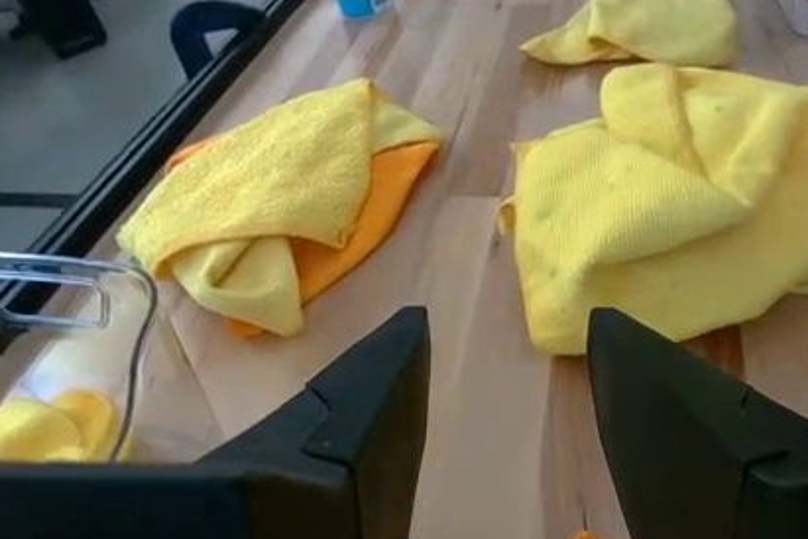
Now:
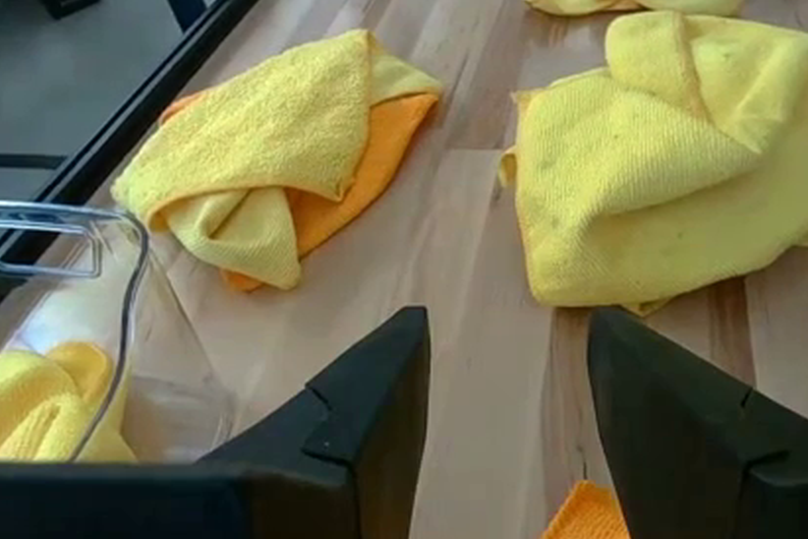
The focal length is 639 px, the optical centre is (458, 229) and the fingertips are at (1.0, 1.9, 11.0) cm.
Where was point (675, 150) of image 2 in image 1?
[669, 201]
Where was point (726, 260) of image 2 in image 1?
[721, 309]
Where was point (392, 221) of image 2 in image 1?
[393, 269]
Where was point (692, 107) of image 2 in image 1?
[685, 159]
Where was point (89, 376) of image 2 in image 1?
[94, 425]
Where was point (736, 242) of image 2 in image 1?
[730, 292]
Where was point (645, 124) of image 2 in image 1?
[640, 176]
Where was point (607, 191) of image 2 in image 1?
[604, 241]
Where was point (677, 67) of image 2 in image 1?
[670, 120]
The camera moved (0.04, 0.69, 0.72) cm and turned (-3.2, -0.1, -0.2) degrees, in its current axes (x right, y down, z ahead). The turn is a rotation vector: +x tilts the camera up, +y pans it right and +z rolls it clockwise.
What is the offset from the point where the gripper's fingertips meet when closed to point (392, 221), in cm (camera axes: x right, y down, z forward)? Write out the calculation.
In image 1: (393, 269)
Lens distortion: small
Without the rotation = (393, 269) rotated by (3.2, 0.1, 0.2) degrees = (394, 233)
Disparity in y = 233 − 221 = 12 px
Pixels from centre = 233 − 229 = 4 px
Depth = (focal length × move down − pixels from centre × move ahead) / disparity = (639 × 0.69 − 4 × 0.72) / 12 = (440.91 − 2.88) / 12 = 438.03 / 12 = 36.5 cm
Right of the camera = (x − centre x) × depth / focal length = (392 − 458) × 36.5 / 639 = -3.8 cm
Down from the camera = (y − centre y) × depth / focal length = (221 − 229) × 36.5 / 639 = -0.5 cm
Offset = (right, down, depth) − fingertips = (-3.8, -0.5, 36.5) − (1.0, 1.9, 11.0) = (-4.8, -2.4, 25.5) cm
Between the fingers? no
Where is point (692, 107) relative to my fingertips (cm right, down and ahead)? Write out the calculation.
In image 1: (685, 159)
Lens distortion: small, but there's too little parallax to triangulate reliably
Estimated depth ≈ 30.7 cm
Right of the camera = (x − centre x) × depth / focal length = (692 − 458) × 30.7 / 639 = 11.2 cm
Down from the camera = (y − centre y) × depth / focal length = (107 − 229) × 30.7 / 639 = -5.9 cm
Offset = (right, down, depth) − fingertips = (11.2, -5.9, 30.7) − (1.0, 1.9, 11.0) = (10.2, -7.8, 19.7) cm
Between the fingers? no
